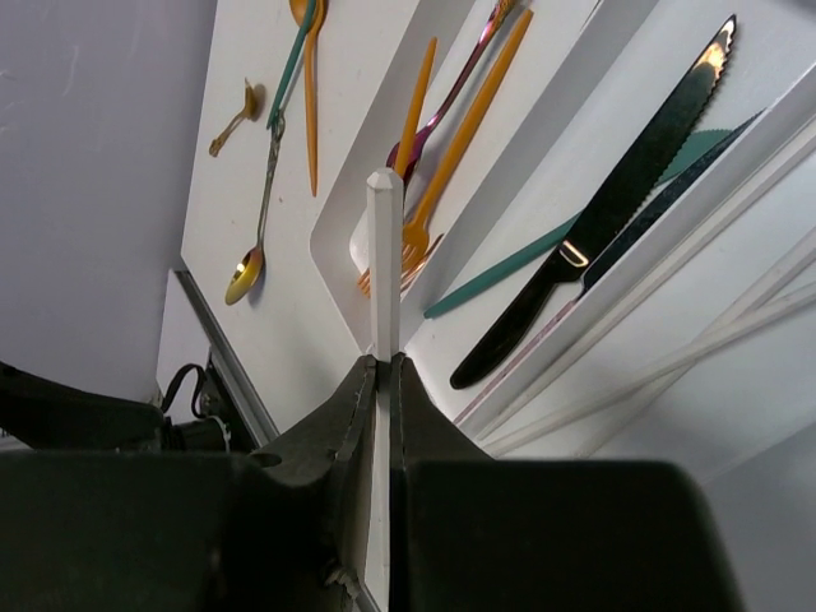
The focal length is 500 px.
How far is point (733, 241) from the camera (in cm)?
19.2
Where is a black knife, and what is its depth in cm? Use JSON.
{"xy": [627, 185], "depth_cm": 21.7}
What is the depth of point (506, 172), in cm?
24.9
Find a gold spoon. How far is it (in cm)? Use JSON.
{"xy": [253, 94], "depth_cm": 49.5}
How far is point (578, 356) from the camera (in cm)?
24.3
